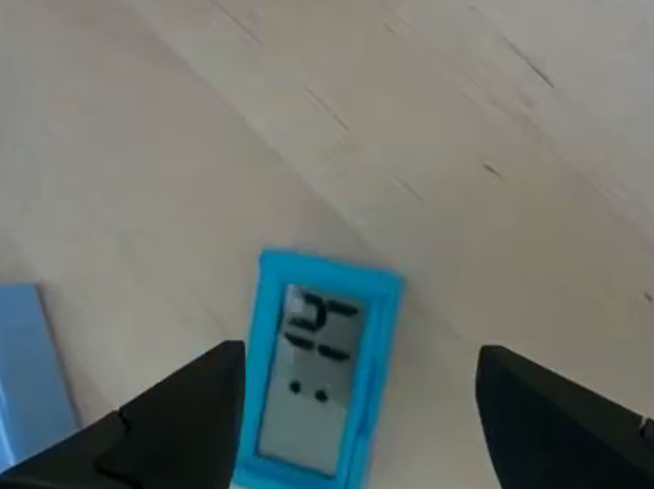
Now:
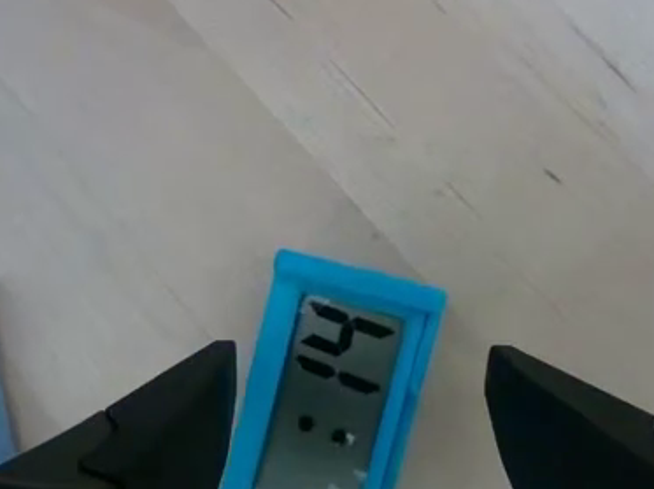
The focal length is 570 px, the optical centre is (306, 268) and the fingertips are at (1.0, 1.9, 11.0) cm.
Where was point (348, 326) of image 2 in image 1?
[322, 308]
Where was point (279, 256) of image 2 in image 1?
[263, 255]
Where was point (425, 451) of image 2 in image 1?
[391, 402]
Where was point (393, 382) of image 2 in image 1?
[361, 352]
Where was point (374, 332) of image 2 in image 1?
[343, 311]
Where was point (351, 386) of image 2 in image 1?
[328, 355]
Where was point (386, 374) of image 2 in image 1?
[355, 345]
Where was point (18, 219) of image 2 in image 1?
[60, 232]
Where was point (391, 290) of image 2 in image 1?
[356, 278]
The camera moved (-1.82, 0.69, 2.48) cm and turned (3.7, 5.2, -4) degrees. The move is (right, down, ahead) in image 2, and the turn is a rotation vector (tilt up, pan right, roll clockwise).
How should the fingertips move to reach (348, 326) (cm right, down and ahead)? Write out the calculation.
Same point in image 1: (322, 308)
Lens distortion: small
With the camera's turn undone = (322, 308) rotated by (-3.7, -5.2, 4) degrees = (266, 345)
Shift in x = 266 - 348 = -82 px
Pixels from centre = 266 - 306 = -40 px
Depth = (focal length * move right - pixels from centre * move ahead) / shift = (570 * (-1.82) - (-40) * 2.48) / (-82) = (-1037.4 - (-99.2)) / (-82) = -938.2 / (-82) = 11.4 cm
Right of the camera = (x - centre x) * depth / focal length = (348 - 306) * 11.4 / 570 = 0.8 cm
Down from the camera = (y - centre y) * depth / focal length = (326 - 268) * 11.4 / 570 = 1.2 cm
Offset = (right, down, depth) - fingertips = (0.8, 1.2, 11.4) - (1.0, 1.9, 11.0) = (-0.2, -0.7, 0.4) cm
Would the fingertips close on that exact spot? maybe
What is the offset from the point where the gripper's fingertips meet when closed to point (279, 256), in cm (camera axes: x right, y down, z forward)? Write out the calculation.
Same point in image 1: (263, 255)
Lens distortion: small
With the camera's turn undone = (263, 255) rotated by (-3.7, -5.2, 4) degrees = (210, 287)
Shift in x = 210 - 279 = -69 px
Pixels from centre = 210 - 306 = -96 px
Depth = (focal length * move right - pixels from centre * move ahead) / shift = (570 * (-1.82) - (-96) * 2.48) / (-69) = (-1037.4 - (-238.08)) / (-69) = -799.32 / (-69) = 11.6 cm
Right of the camera = (x - centre x) * depth / focal length = (279 - 306) * 11.6 / 570 = -0.5 cm
Down from the camera = (y - centre y) * depth / focal length = (256 - 268) * 11.6 / 570 = -0.2 cm
Offset = (right, down, depth) - fingertips = (-0.5, -0.2, 11.6) - (1.0, 1.9, 11.0) = (-1.5, -2.1, 0.6) cm
Would the fingertips close on that exact spot? no
